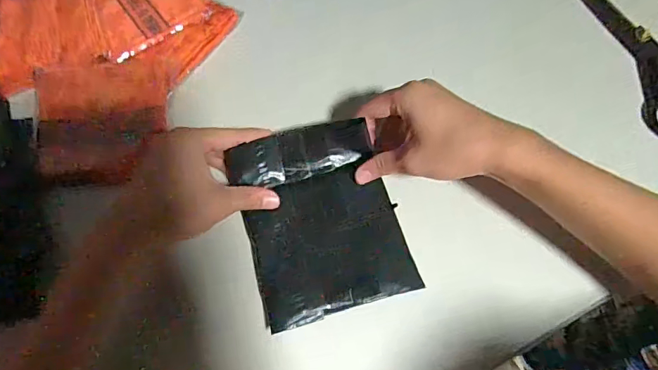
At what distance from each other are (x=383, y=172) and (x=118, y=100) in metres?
0.273

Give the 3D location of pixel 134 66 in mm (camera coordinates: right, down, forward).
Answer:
(-199, -120, 449)

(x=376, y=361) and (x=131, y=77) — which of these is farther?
(x=131, y=77)

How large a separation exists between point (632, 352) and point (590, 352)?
102 mm

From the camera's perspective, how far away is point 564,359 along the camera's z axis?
0.913 metres

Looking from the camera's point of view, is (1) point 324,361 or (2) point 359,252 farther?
(2) point 359,252

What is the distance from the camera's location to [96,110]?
433 millimetres

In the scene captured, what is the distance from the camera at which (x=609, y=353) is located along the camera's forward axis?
0.800 metres

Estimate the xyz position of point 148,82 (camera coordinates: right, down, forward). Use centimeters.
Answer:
(-18.3, -10.2, 44.1)

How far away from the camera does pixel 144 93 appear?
17.23 inches

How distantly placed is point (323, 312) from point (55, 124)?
323 mm

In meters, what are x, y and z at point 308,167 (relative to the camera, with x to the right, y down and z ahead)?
(-0.020, -0.016, 0.420)

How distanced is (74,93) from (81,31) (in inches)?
2.95

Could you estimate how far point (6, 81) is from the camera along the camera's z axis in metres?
0.442

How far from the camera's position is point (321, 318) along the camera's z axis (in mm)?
353

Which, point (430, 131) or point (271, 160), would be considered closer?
point (430, 131)

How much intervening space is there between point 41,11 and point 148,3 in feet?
0.385

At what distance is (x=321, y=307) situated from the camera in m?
0.353

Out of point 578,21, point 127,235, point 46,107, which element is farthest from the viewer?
point 578,21

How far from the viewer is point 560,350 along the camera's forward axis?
915 millimetres

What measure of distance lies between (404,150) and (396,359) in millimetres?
174

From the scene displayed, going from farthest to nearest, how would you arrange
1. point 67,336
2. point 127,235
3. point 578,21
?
point 578,21
point 127,235
point 67,336

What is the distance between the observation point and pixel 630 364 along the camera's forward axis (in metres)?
0.763
